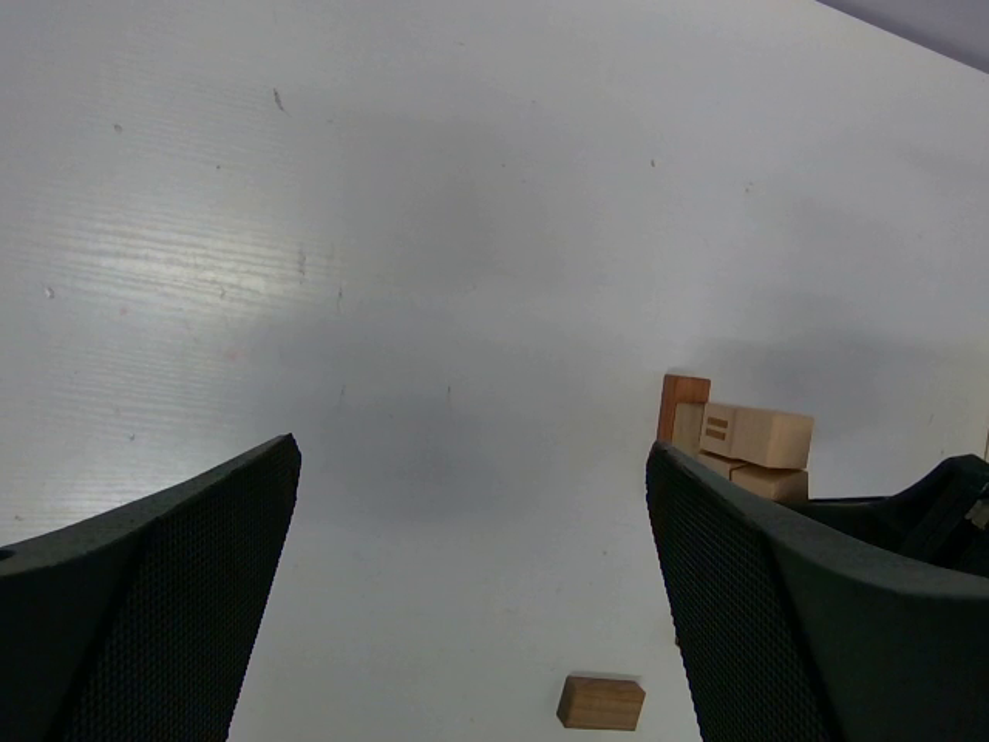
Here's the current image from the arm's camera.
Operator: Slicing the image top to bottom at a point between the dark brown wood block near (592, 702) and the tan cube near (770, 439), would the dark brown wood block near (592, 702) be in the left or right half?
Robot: Left.
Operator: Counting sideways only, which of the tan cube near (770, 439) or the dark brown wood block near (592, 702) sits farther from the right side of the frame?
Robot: The dark brown wood block.
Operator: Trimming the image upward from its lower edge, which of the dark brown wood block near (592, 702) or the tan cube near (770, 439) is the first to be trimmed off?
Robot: The dark brown wood block.
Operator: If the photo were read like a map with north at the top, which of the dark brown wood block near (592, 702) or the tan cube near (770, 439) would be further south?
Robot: The dark brown wood block.
